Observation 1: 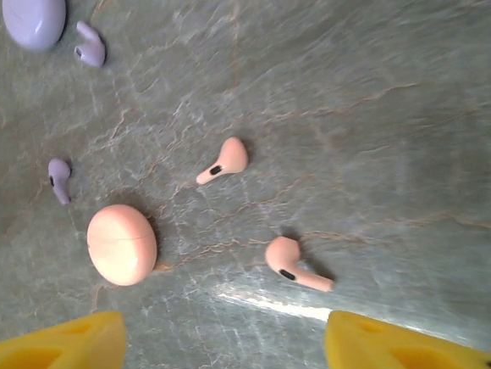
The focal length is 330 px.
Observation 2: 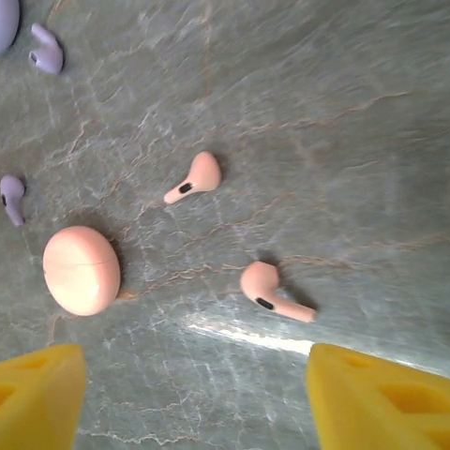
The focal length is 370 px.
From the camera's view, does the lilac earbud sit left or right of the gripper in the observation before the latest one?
left
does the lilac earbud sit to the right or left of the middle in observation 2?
left
